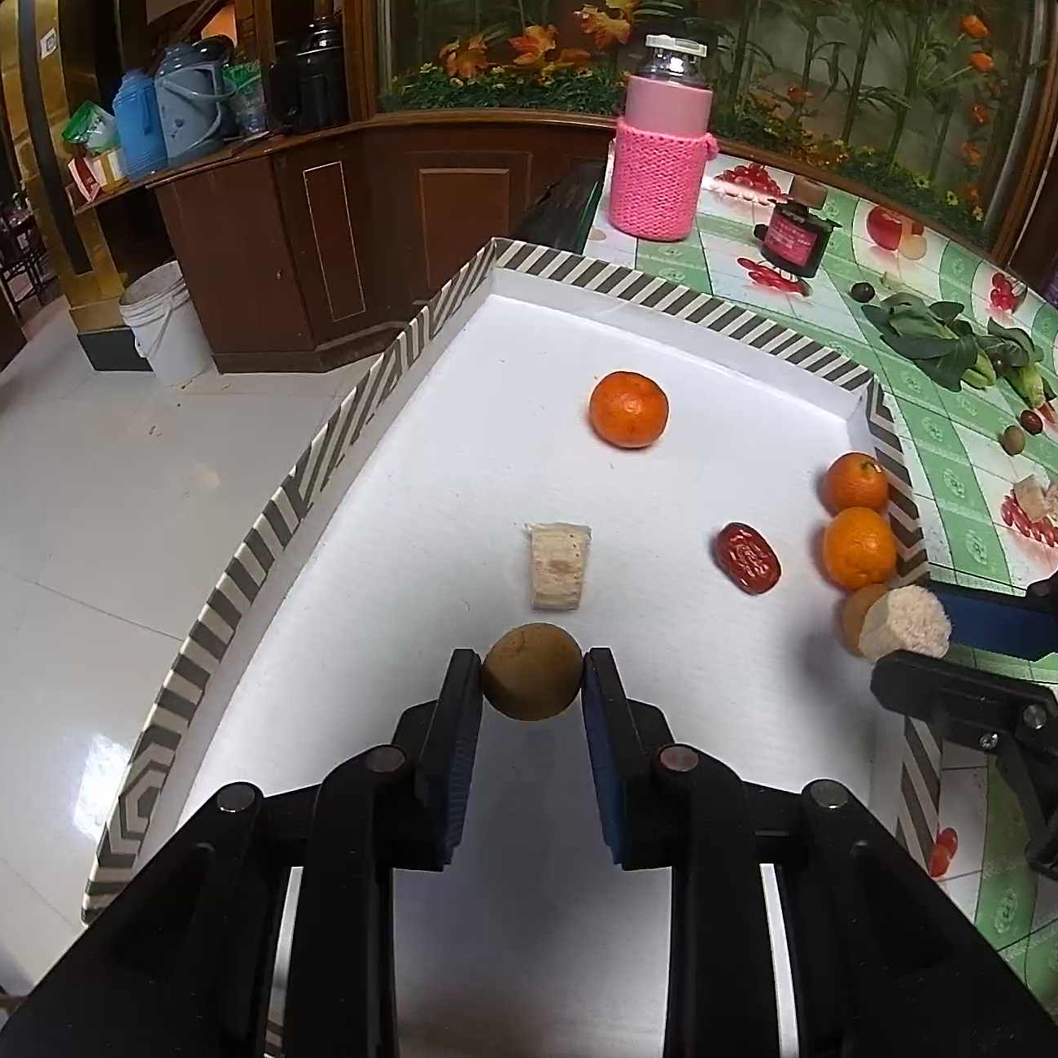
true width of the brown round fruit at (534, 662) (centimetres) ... 2
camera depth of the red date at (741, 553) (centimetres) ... 17
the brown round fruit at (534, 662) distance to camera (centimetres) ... 11
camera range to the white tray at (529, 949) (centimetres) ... 11
